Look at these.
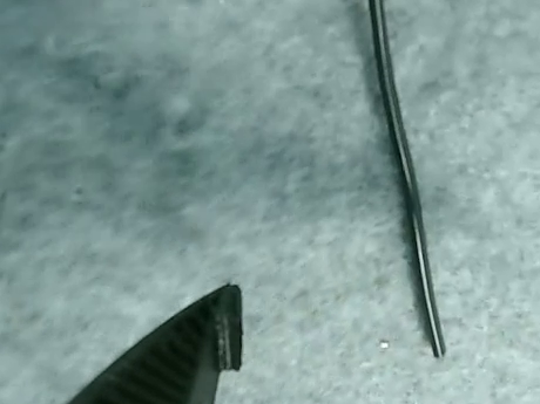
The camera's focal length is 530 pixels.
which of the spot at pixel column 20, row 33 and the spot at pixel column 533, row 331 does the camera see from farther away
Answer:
the spot at pixel column 533, row 331
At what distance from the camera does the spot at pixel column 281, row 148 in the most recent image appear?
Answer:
roughly 135 mm
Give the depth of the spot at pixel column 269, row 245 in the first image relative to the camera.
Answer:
roughly 143 mm
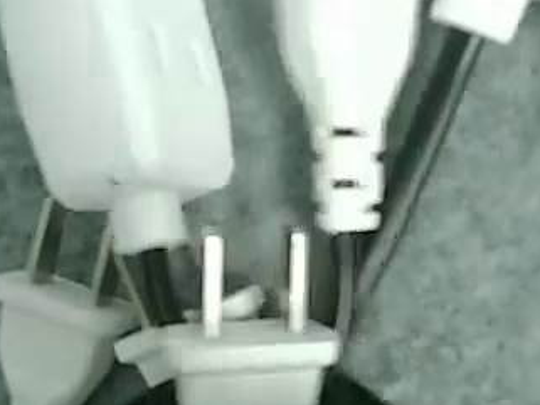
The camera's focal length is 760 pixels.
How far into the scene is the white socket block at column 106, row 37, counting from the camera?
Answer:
roughly 105 mm
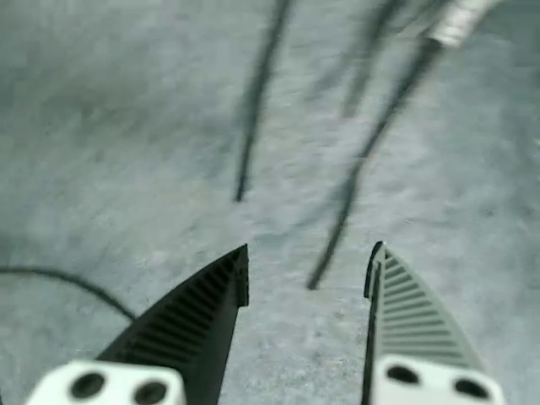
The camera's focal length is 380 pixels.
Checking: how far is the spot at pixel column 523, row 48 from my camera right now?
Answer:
roughly 163 mm
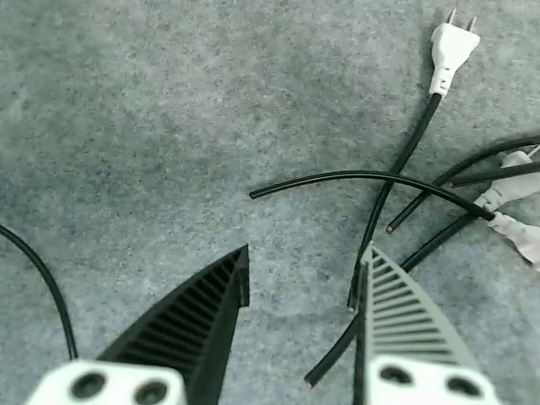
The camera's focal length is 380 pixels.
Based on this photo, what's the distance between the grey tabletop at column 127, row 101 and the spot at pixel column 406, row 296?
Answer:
roughly 170 mm
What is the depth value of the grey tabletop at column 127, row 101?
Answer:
roughly 202 mm
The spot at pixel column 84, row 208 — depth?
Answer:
roughly 191 mm
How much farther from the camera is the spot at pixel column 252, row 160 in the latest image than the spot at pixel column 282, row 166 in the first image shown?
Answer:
63 mm
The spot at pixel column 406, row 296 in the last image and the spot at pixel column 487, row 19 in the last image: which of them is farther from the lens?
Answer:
the spot at pixel column 487, row 19 in the last image
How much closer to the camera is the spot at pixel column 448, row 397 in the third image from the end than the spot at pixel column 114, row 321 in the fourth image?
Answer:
65 mm
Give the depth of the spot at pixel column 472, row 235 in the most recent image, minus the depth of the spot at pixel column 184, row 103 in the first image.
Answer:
68 mm
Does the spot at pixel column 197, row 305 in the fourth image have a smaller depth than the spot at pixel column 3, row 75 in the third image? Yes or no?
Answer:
yes
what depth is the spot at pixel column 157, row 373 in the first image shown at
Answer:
roughly 96 mm
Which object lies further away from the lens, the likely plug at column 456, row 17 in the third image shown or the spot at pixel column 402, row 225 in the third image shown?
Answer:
the spot at pixel column 402, row 225 in the third image shown
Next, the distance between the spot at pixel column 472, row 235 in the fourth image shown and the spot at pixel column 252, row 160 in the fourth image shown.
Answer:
roughly 122 mm
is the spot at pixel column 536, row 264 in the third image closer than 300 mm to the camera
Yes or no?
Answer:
yes
